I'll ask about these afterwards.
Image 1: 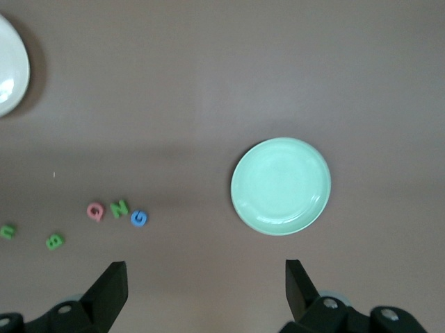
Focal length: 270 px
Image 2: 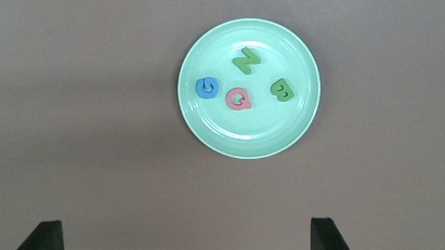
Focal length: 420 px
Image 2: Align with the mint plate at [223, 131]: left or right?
right
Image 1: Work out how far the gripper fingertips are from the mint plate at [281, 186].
16.3 inches
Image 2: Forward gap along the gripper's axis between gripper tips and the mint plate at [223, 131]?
17.1 inches
